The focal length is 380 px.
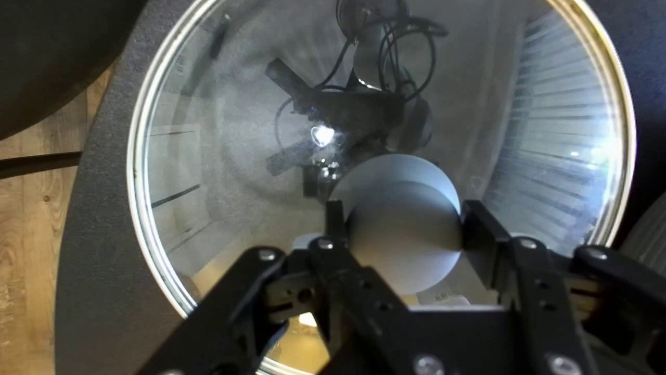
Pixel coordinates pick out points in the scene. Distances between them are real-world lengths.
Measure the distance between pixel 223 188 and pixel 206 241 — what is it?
4.1 cm

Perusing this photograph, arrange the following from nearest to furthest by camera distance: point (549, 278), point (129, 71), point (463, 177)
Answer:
point (549, 278) < point (129, 71) < point (463, 177)

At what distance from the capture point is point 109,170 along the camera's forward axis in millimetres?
254

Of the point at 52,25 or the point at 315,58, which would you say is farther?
the point at 52,25

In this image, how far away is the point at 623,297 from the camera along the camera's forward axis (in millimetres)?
104

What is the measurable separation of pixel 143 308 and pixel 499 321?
0.842 ft

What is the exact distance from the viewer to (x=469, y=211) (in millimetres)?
158

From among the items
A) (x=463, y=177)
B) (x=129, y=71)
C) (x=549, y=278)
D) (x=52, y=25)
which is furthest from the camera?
(x=52, y=25)

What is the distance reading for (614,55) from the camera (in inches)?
7.93

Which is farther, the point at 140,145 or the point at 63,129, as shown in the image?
the point at 63,129

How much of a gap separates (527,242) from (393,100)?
0.555 feet

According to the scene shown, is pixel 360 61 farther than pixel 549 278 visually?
Yes

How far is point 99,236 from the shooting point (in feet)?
0.857

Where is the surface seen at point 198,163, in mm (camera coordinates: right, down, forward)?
(-97, -19, 271)

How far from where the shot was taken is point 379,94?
27.1 centimetres

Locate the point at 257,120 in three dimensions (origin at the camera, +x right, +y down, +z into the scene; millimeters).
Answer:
(-55, -49, 273)

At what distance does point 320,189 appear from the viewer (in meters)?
0.287

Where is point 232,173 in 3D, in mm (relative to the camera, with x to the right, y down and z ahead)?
(-75, -12, 280)

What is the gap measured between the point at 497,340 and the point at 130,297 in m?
0.261

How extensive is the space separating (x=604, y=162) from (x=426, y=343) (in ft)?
0.704

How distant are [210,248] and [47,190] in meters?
1.113

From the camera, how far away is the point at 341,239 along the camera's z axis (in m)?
0.130

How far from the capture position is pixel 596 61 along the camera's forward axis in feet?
0.691
